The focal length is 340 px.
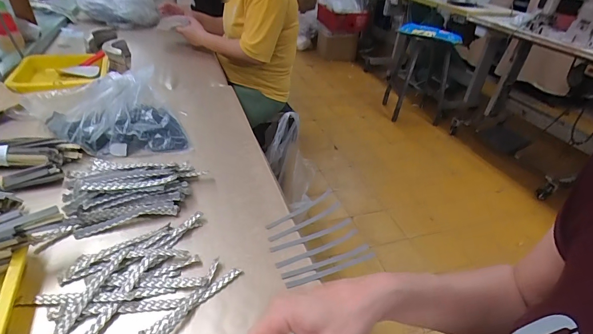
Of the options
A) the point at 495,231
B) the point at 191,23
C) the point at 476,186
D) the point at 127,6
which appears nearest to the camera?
the point at 191,23

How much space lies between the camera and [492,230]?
163.2cm

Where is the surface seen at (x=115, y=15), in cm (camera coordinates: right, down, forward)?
(-72.0, -60.0, 133.7)

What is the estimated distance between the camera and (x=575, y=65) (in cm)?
165.5

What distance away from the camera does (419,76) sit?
2540 millimetres

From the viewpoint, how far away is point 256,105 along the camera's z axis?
4.063ft

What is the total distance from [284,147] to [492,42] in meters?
1.63

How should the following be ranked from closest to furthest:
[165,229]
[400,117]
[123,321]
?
[123,321] → [165,229] → [400,117]

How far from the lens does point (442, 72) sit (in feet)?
7.23

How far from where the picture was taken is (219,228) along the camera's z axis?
0.51m

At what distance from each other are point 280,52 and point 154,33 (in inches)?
17.23

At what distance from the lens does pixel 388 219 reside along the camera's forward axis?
1.60 m

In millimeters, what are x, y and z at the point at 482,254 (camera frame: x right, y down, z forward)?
(863, 404, 1563)

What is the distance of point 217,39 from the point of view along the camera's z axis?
1.13 m

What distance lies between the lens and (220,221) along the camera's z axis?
1.717 feet

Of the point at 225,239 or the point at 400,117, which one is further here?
the point at 400,117

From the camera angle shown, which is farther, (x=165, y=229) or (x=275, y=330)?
(x=165, y=229)

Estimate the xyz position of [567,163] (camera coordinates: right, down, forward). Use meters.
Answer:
(1.363, -0.019, 1.697)

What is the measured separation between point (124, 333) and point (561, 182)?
200.7 cm

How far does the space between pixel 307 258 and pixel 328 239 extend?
2.930 ft

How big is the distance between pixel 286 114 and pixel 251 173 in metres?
0.66

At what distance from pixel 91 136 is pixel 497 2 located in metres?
2.36

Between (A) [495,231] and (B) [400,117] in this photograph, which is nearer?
(A) [495,231]
